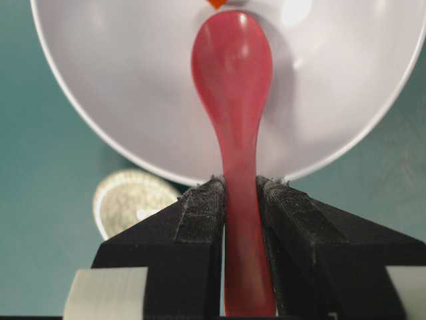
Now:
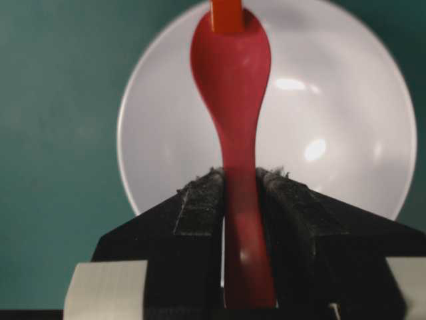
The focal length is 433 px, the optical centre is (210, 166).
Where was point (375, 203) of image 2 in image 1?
[370, 66]
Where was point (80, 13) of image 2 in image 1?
out of view
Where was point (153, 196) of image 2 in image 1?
[88, 69]
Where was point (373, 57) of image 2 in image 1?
out of view
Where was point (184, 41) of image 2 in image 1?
out of view
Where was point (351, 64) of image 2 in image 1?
out of view
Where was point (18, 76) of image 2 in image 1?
out of view
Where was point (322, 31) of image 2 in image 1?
out of view
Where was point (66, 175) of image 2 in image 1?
out of view
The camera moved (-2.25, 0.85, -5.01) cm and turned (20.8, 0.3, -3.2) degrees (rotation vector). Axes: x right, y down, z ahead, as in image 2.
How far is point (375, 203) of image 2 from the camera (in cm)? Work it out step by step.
In image 1: (370, 66)
Lens distortion: small
Corrected for the turn = (370, 66) rotated by (-20.8, -0.3, 3.2) degrees = (366, 234)
Shift in y = 234 - 203 = 31 px
Pixels from centre = 234 - 166 = 68 px
Depth = (focal length * move down - pixels from centre * move ahead) / shift = (433 * 0.85 - 68 * (-5.01)) / 31 = (368.05 - (-340.68)) / 31 = 708.73 / 31 = 22.9 cm
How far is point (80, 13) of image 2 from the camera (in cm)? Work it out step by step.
In image 1: out of view, so can't triangulate
Estimated depth ≈ 30.5 cm
